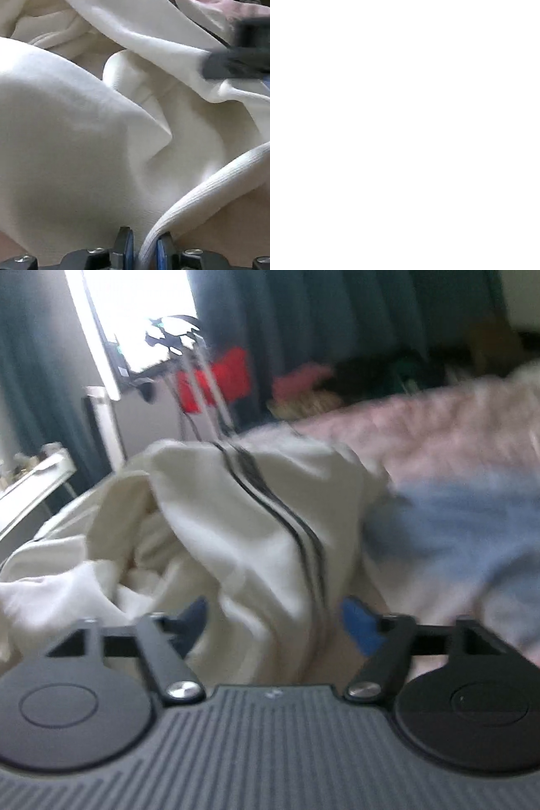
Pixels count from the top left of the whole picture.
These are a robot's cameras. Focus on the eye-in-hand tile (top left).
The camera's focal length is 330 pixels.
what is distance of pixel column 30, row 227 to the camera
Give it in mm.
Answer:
143 mm
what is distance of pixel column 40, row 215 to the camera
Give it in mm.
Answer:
144 mm
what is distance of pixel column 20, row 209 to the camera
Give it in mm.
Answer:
142 mm
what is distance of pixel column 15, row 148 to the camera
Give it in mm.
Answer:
141 mm
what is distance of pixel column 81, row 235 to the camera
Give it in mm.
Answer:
147 mm
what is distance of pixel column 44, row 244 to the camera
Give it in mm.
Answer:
144 mm
